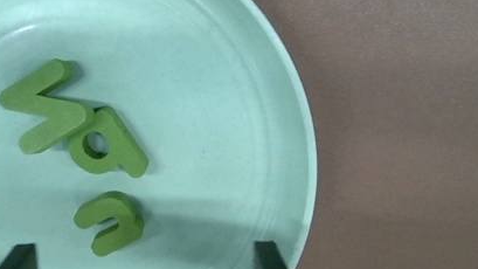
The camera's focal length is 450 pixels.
fingertips to the green N-shaped letter @ (26,97), full move in tool frame pls -> Left: 4.9 centimetres, up: 5.5 centimetres, forward: 2.4 centimetres.
